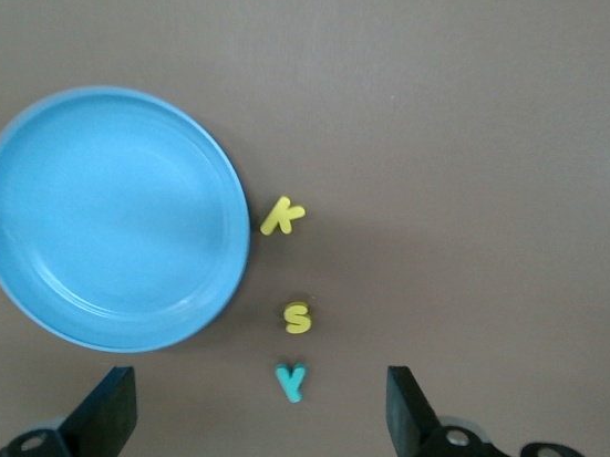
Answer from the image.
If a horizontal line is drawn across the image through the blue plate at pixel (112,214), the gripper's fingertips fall below it.
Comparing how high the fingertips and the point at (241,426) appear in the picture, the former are higher.
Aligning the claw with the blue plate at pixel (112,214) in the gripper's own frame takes 12.8 cm to the left and 4.7 cm up.
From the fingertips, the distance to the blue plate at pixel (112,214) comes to 22.1 cm.
